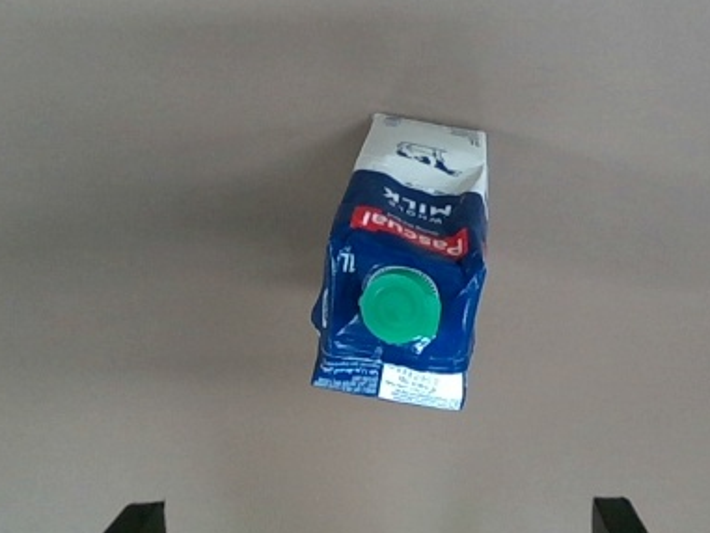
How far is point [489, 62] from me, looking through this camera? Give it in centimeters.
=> about 45.0 centimeters
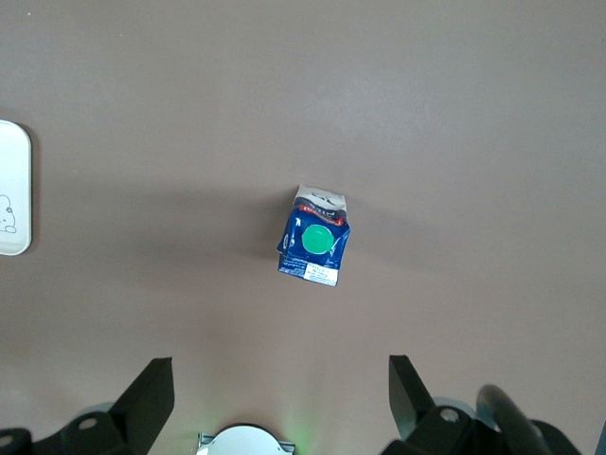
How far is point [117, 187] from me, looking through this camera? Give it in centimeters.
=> about 59.5 centimeters
